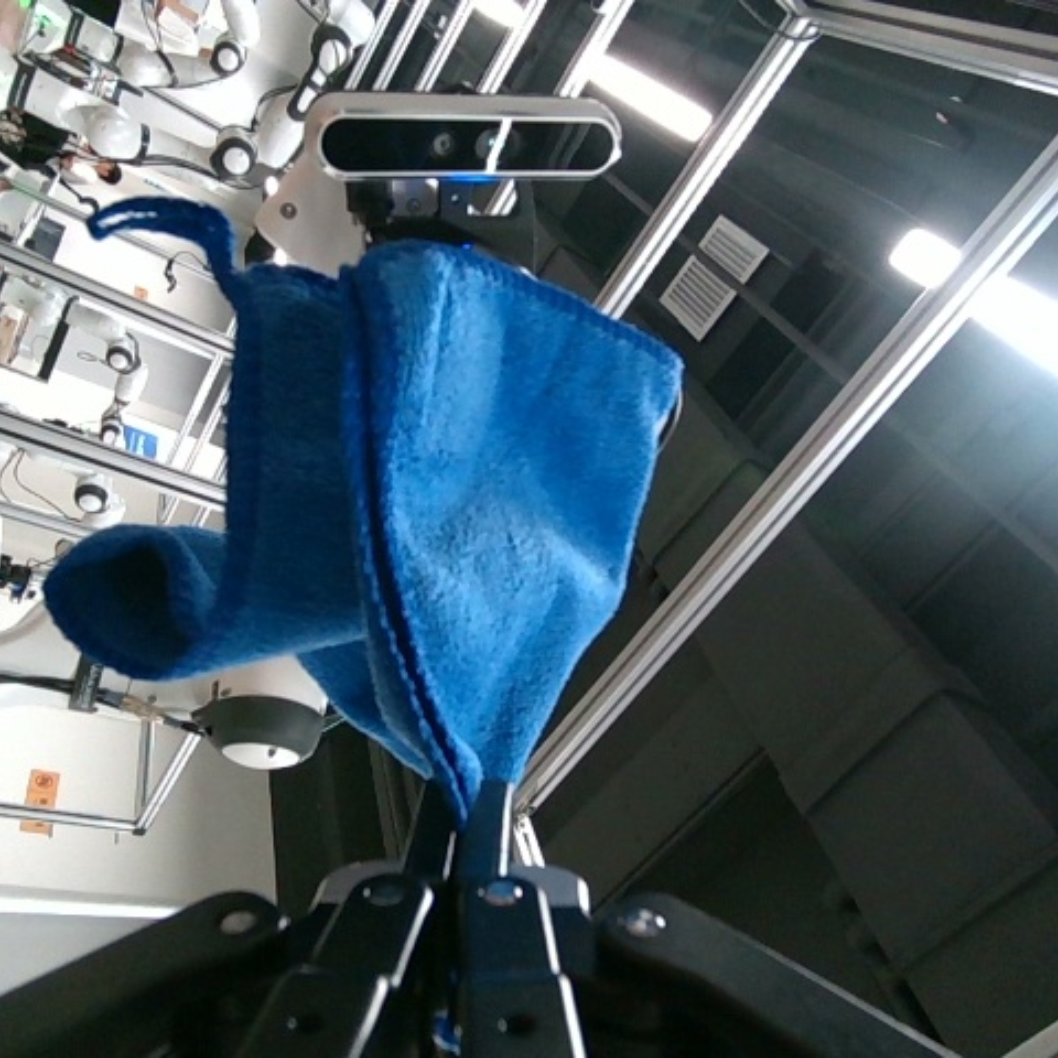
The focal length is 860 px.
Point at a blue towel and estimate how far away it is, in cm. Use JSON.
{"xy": [446, 424], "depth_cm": 16.8}
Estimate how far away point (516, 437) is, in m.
0.185
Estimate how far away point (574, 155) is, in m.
0.328
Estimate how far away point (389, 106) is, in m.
0.305
